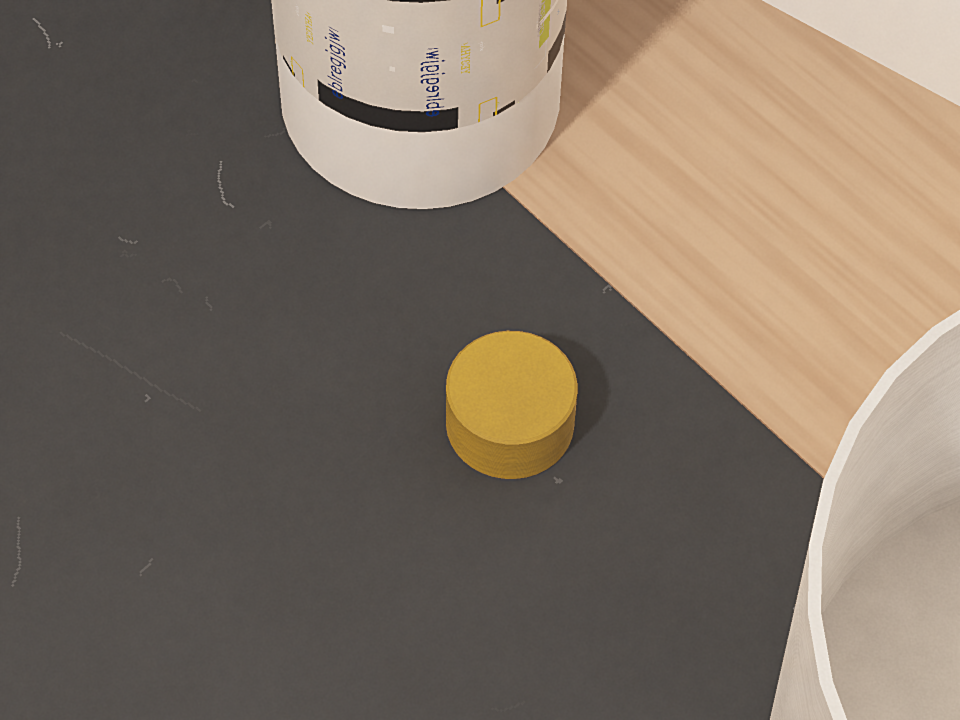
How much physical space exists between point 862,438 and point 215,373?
21.5 cm

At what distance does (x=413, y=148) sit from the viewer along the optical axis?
739 millimetres

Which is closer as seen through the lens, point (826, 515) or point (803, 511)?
point (826, 515)

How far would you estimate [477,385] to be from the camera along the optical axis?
710 millimetres

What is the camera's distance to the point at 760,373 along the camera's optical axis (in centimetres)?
73.8

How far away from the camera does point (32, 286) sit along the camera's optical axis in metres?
0.751

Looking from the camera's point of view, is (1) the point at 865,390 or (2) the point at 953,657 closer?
(2) the point at 953,657

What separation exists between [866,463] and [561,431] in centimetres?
10.8

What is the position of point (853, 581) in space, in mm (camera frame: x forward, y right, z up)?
(700, 104, -62)

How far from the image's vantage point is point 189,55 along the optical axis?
796 millimetres

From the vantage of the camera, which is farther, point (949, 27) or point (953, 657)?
point (949, 27)

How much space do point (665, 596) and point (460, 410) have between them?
78 millimetres

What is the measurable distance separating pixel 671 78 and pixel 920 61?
7.8cm

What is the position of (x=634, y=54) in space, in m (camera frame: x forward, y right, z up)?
(0.797, 0.049, 0.097)

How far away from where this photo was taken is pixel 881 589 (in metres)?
0.698

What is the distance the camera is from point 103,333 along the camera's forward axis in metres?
0.743

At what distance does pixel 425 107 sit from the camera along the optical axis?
721 millimetres
